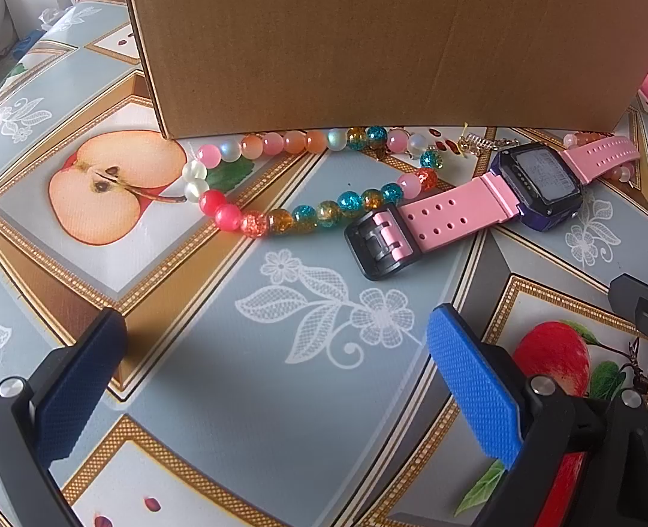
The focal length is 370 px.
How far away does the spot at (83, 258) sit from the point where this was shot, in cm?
13.7
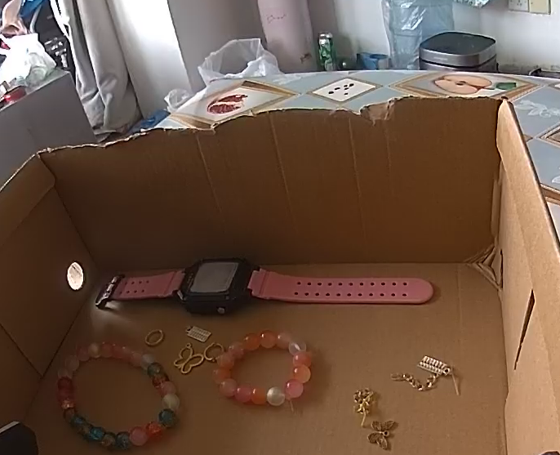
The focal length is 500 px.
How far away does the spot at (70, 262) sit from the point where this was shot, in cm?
35.0
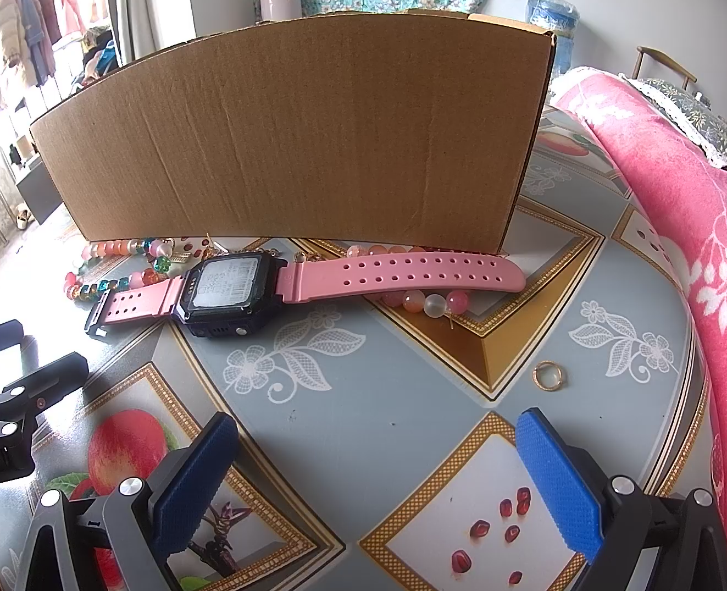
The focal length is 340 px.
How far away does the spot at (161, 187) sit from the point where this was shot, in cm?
18.2
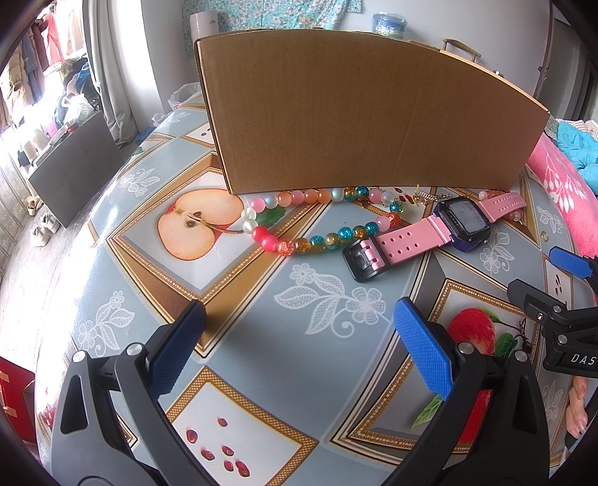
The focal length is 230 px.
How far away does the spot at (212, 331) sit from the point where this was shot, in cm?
13.4
